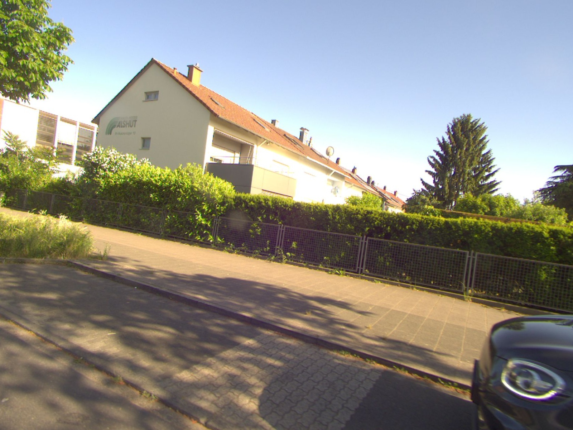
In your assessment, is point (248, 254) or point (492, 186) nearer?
point (248, 254)

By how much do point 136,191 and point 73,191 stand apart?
15.1ft

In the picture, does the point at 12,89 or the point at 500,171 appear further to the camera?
the point at 500,171

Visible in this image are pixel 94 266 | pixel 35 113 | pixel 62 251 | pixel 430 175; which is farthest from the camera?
pixel 430 175

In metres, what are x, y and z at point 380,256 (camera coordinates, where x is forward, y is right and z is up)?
(9.25, 2.45, -1.04)

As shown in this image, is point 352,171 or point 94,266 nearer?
point 94,266

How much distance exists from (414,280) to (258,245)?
15.2 ft

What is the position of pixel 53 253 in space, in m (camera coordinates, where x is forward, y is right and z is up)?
(7.19, -4.82, -0.77)

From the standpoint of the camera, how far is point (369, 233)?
370 inches

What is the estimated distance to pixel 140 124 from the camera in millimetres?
21145

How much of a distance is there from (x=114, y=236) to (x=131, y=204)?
228cm

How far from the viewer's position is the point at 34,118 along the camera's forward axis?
37.9m

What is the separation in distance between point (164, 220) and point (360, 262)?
7325 mm

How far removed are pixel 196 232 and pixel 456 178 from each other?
146 ft

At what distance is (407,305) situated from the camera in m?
6.83

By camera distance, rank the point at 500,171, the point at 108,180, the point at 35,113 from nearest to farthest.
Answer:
the point at 108,180, the point at 35,113, the point at 500,171

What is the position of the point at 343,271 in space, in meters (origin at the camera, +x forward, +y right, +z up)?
(9.69, 1.56, -1.48)

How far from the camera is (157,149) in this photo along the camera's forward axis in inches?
795

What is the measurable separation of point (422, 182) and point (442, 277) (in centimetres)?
4387

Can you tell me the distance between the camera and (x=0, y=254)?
261 inches

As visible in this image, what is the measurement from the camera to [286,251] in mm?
10849

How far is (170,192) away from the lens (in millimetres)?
12804

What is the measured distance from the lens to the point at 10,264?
21.3ft
